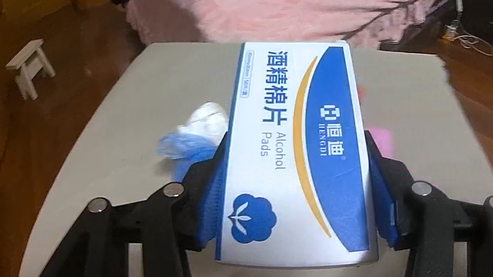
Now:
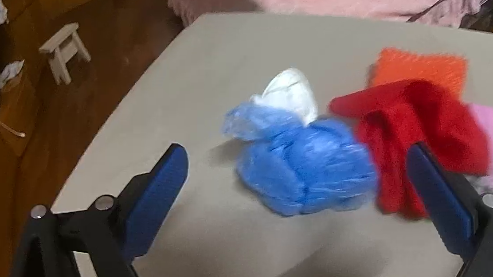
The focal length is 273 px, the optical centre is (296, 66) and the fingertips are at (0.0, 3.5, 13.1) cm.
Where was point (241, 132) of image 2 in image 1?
[170, 153]
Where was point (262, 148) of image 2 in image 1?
[185, 163]
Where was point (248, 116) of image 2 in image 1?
[174, 142]
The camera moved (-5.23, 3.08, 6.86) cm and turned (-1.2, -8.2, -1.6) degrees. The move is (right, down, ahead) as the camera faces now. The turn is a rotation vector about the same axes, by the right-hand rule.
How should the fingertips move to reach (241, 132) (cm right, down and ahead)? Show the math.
In image 1: (170, 153)
Lens distortion: too large to triangulate
Depth by eye ≈ 18.3 cm
Right of the camera ≈ -3.8 cm
Down from the camera ≈ 4.6 cm
From the fingertips = (right, down, depth) − fingertips = (-3.8, 4.6, 18.3) − (0.0, 3.5, 13.1) = (-3.8, 1.1, 5.2) cm
Between the fingers? no
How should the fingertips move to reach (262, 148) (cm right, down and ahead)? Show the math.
In image 1: (185, 163)
Lens distortion: too large to triangulate
Depth by eye ≈ 18.5 cm
Right of the camera ≈ -2.4 cm
Down from the camera ≈ 5.8 cm
From the fingertips = (right, down, depth) − fingertips = (-2.4, 5.8, 18.5) − (0.0, 3.5, 13.1) = (-2.4, 2.3, 5.4) cm
Between the fingers? no
